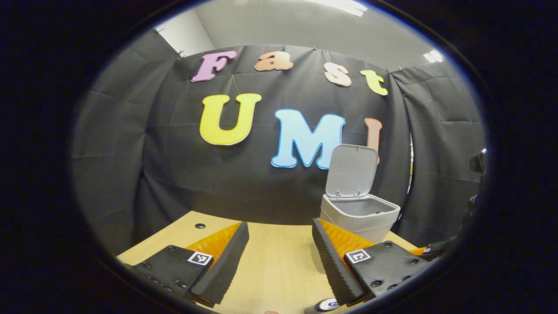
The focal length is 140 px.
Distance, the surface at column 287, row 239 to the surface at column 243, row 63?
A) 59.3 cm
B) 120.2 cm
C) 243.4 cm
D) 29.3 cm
B)
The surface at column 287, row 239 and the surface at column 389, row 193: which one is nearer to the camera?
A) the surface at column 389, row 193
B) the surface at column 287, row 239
B)
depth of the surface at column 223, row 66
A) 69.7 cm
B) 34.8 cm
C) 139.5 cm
A)
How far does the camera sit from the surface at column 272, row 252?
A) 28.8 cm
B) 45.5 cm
B)
